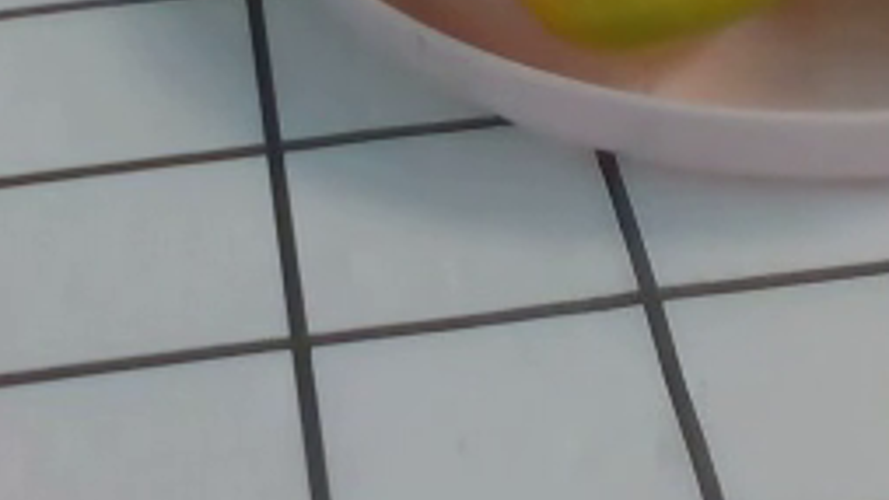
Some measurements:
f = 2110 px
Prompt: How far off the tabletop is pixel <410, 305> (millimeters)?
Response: Roughly 0 mm

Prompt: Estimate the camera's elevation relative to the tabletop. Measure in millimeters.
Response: Roughly 213 mm

